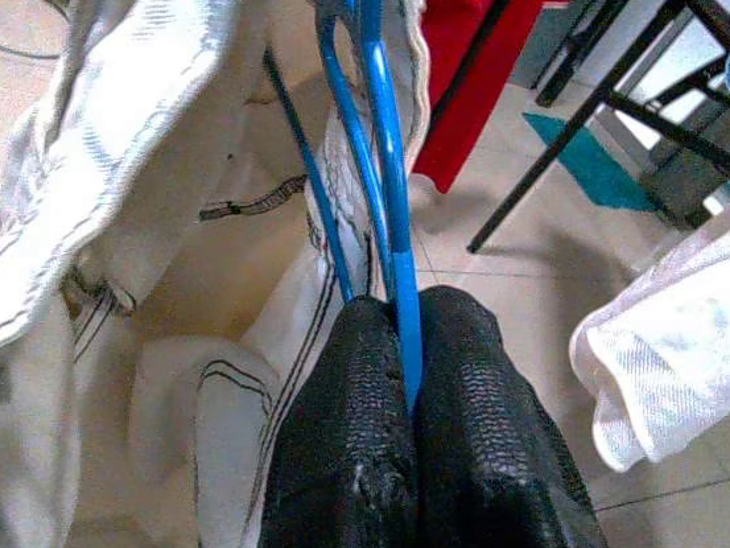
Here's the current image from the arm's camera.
Which is closer: pixel (160, 116), pixel (512, 13)?
1: pixel (160, 116) 2: pixel (512, 13)

1

camera to pixel (486, 11) distance pls
1: 0.39 m 2: 0.20 m 3: 0.78 m

3

Find the distance between pixel (479, 416) and the camera.
1: 0.12 m 2: 0.06 m 3: 0.22 m

2

What is the depth value of pixel (199, 68)?
1: 0.10 m 2: 0.18 m 3: 0.33 m 4: 0.06 m

1

Depth of pixel (423, 65) from the viewer?
1: 0.18 m 2: 0.10 m 3: 0.03 m 4: 0.06 m

2

What is the distance between pixel (388, 94) and pixel (199, 68), measured point to point? Roughly is fine.

0.04 m.

